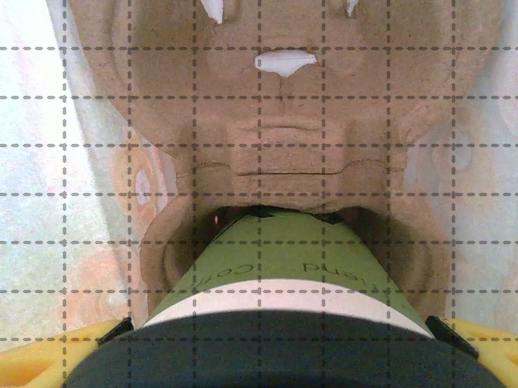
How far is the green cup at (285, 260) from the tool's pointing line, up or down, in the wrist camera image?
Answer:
Looks like 0.024 metres up.
